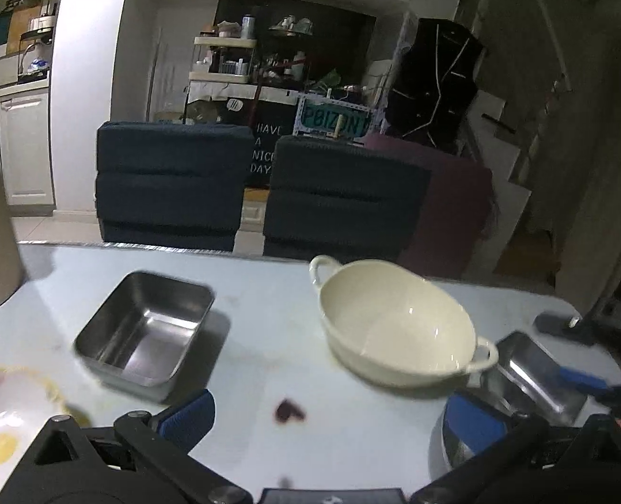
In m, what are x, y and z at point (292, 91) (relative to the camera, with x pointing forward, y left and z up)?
(1.727, 0.102, 0.845)

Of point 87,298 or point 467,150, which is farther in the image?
point 467,150

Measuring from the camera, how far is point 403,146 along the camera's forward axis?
1.68 meters

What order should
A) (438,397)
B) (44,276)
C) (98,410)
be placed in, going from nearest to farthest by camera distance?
(98,410) < (438,397) < (44,276)

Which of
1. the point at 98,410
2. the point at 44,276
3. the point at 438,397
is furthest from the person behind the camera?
the point at 44,276

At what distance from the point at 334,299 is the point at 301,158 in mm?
462

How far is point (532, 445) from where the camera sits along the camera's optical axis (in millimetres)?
66

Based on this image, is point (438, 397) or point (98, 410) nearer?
point (98, 410)

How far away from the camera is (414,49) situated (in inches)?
60.08

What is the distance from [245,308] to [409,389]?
7.93 inches

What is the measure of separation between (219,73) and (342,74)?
2.306 ft

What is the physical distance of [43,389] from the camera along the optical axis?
0.794 ft

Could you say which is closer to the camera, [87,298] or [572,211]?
[87,298]

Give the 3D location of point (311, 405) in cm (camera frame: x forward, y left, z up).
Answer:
(29.9, 0.0, -13.7)

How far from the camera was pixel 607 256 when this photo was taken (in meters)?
1.78

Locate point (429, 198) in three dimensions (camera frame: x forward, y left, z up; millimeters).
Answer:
(1776, -616, 293)

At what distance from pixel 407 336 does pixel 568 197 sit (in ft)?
8.08

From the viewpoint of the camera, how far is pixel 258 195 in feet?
6.55

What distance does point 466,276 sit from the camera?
215.1cm

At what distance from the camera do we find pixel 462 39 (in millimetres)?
1490

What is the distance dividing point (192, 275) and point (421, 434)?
1.054ft

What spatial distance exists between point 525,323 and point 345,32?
195.3 centimetres

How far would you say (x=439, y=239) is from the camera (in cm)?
192.4
